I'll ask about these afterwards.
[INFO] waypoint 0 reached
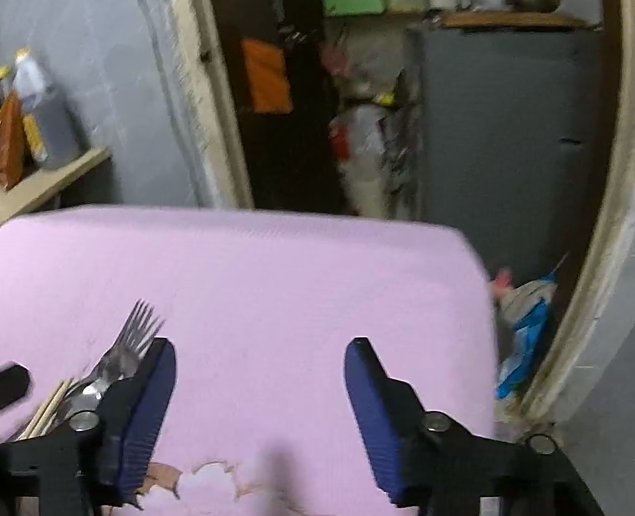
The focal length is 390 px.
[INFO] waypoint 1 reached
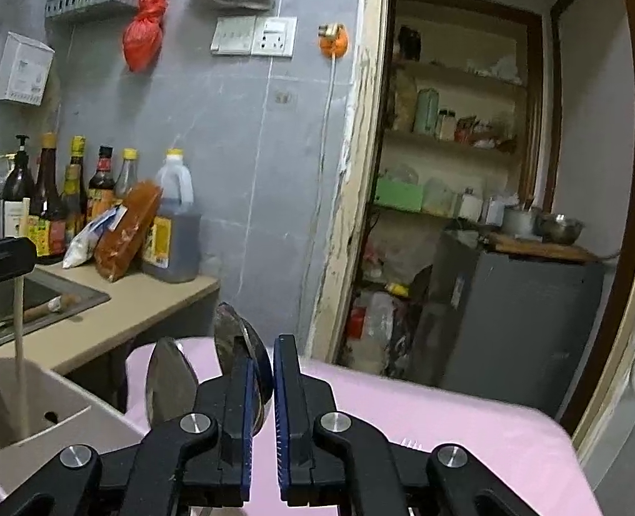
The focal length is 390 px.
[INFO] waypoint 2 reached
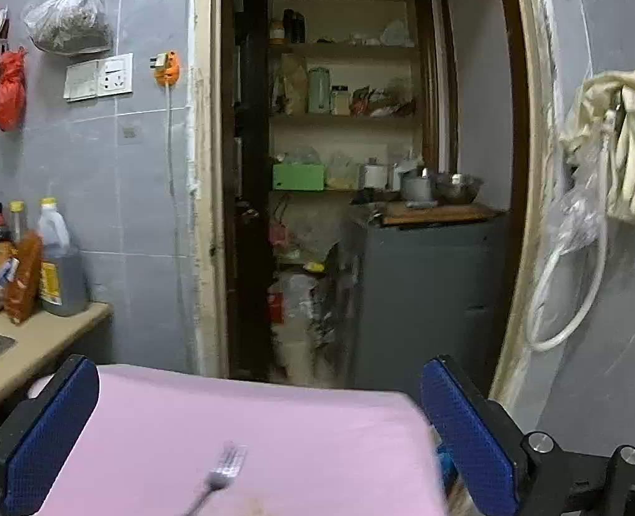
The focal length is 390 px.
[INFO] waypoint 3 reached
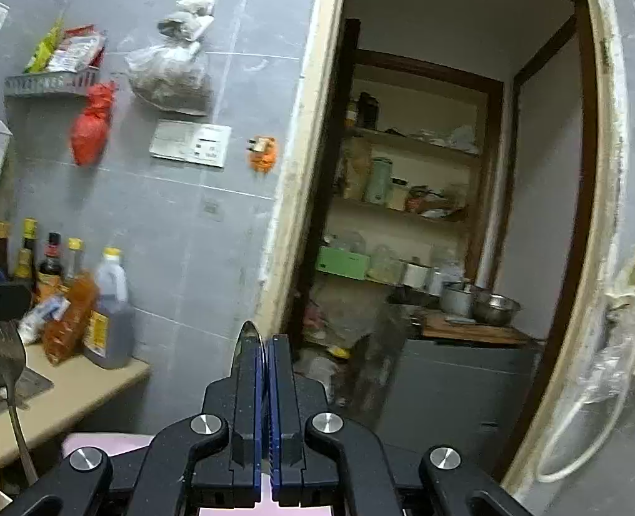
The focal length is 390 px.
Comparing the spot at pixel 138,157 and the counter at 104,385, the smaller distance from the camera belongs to the counter at 104,385.
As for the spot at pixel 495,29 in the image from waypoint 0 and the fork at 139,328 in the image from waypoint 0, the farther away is the spot at pixel 495,29 in the image from waypoint 0.
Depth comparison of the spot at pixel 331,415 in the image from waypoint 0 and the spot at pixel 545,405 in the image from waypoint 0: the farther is the spot at pixel 545,405 in the image from waypoint 0.
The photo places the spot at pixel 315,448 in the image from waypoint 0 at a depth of 17.8 centimeters.
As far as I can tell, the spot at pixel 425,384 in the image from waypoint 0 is 19.7 centimeters from the camera.
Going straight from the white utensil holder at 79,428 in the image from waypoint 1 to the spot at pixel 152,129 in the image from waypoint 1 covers 73.4 centimeters.
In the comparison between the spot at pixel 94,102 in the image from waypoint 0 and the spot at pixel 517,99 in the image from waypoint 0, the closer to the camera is the spot at pixel 94,102 in the image from waypoint 0.
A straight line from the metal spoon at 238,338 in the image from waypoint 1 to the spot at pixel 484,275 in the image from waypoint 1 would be 102.6 centimeters long.
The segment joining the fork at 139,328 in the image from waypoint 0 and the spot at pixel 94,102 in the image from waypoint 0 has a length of 56.3 centimeters.
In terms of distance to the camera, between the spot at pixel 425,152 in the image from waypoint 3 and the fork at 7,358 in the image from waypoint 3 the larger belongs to the spot at pixel 425,152 in the image from waypoint 3.
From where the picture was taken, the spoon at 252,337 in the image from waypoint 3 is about 11.7 centimeters away.
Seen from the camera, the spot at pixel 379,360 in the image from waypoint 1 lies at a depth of 166.6 centimeters.
